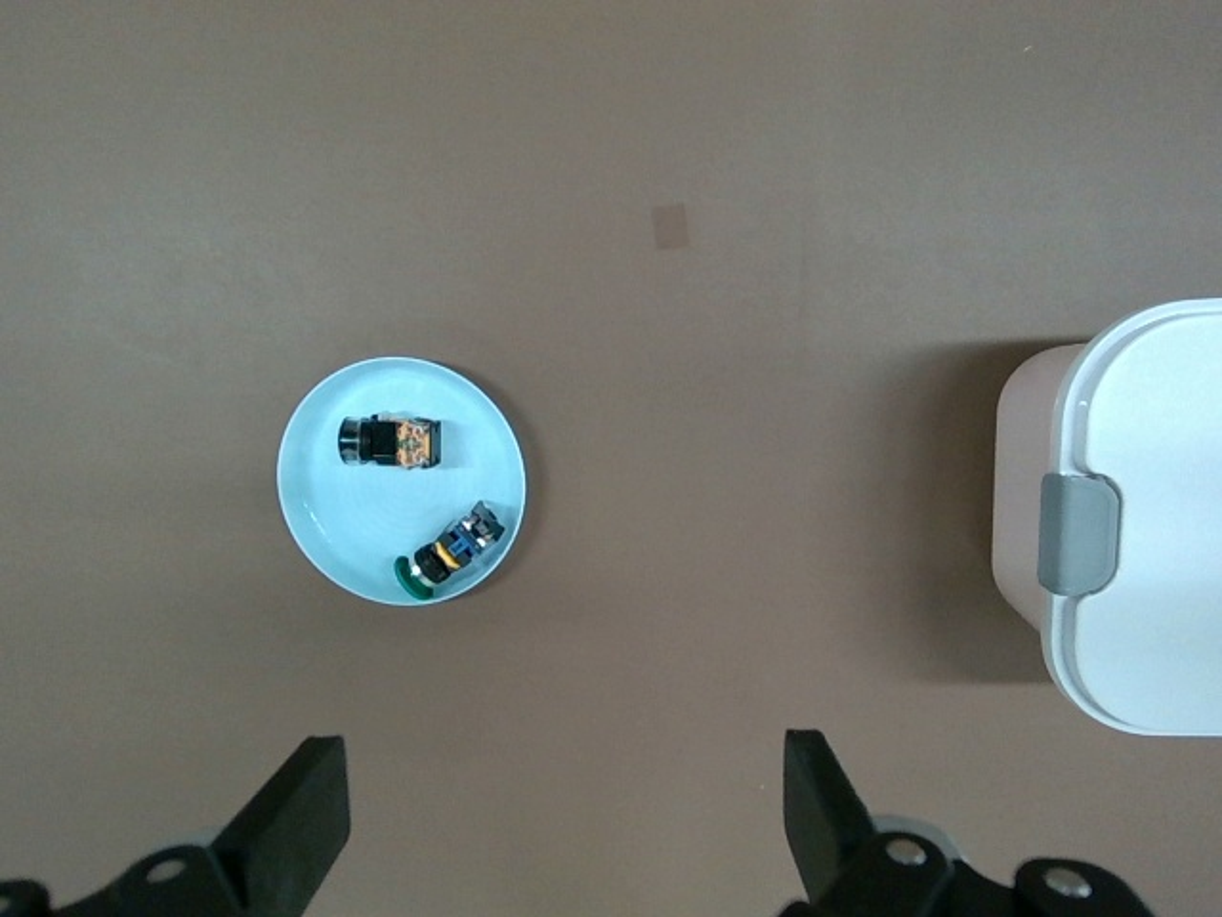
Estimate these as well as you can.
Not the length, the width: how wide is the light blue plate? 7.4in
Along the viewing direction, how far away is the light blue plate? 22.2in
